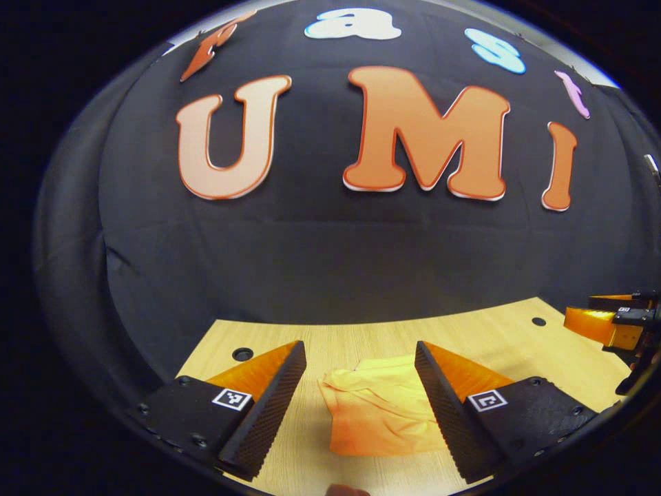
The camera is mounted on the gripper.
### Give me the direct distance from the folded shirt seen at (378, 417) to point (465, 253). No need to be exact. Spell it out.
forty-six centimetres

### So which is further, point (421, 390) or the folded shirt seen at (378, 417)?
point (421, 390)

### Tell me the distance from the viewpoint to point (301, 320). No need to be exact. Spell it out.
fifty-eight centimetres

### I'd like the distance from the camera to point (376, 160). No need to be exact. Spell it out.
thirty-nine centimetres

### I want to know how far point (441, 103) is from point (376, 160). No need to be exact. Spell it out.
twenty-one centimetres

### Tell me which of point (441, 103) and point (465, 253) is more distant from the lens.
point (465, 253)

### As seen in the photo, which lies farther from the camera: point (487, 253) or point (400, 168)?
point (487, 253)

### In three-dimensional space, how far apart are point (400, 168) and point (301, 320)? No need to be exact. Spell it out.
fifty centimetres

